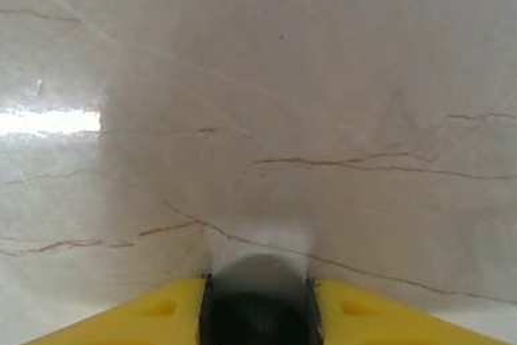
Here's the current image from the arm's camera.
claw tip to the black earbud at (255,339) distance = 0.6 centimetres
